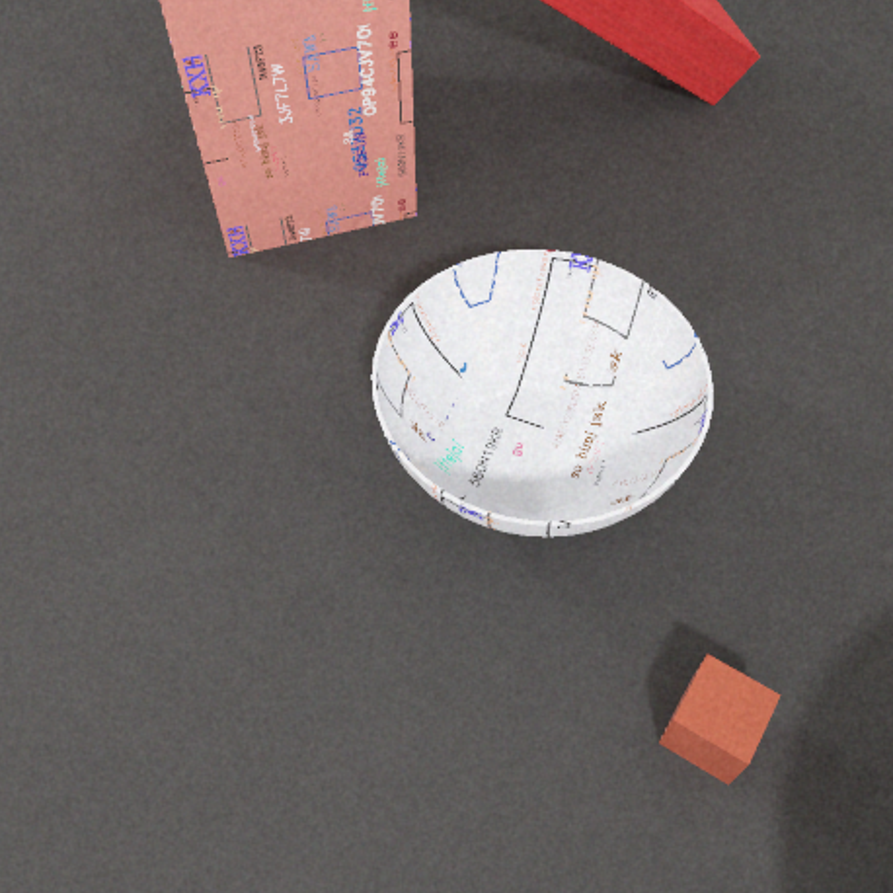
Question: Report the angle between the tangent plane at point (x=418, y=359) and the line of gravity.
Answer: 31°

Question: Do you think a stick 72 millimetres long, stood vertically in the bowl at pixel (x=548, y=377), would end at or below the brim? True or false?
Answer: False

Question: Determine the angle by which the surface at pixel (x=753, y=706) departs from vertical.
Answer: 90°

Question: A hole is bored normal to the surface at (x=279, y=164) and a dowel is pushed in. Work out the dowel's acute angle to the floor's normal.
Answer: 90°

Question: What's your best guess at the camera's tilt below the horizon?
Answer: 58°

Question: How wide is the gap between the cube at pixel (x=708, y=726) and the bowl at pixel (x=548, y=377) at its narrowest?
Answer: 46 millimetres

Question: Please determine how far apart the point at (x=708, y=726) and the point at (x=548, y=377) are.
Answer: 138 millimetres

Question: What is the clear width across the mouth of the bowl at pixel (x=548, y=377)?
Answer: 105 millimetres

